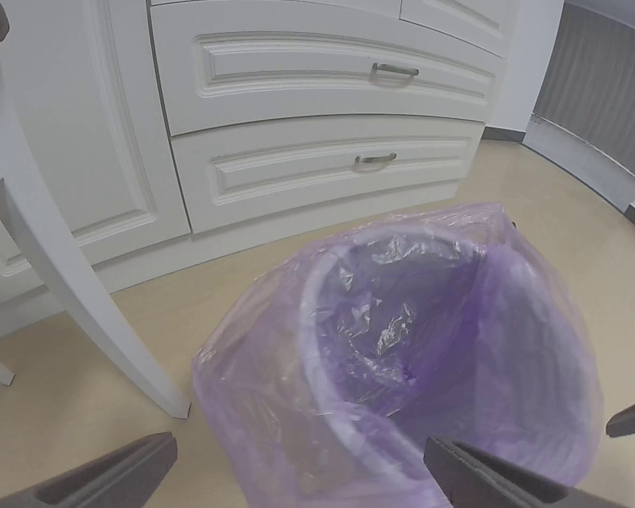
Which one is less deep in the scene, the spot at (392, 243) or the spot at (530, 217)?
spot at (392, 243)

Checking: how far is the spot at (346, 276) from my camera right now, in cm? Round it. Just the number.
21

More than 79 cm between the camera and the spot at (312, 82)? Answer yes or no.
no

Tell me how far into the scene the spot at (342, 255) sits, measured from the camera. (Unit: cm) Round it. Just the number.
21

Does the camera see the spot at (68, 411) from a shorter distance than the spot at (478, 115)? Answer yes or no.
yes

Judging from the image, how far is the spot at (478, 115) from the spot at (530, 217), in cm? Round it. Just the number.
48

